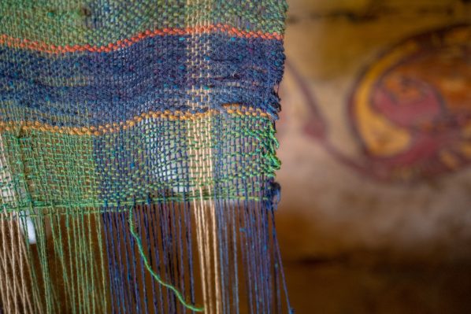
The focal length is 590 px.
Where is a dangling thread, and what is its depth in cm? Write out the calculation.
Position in the image: (151, 270)
Opposite edges: (129, 208), (194, 311)
Apparent size = sqrt((194 - 129)**2 + (311 - 208)**2) = 122 px
Real size ~ 7.5 cm
Distance from the camera = focal length * real size / apparent size = 590 * 7.5 / 122 = 36.3 cm
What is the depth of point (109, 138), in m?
0.369
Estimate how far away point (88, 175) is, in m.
0.370
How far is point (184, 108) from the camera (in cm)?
36.0
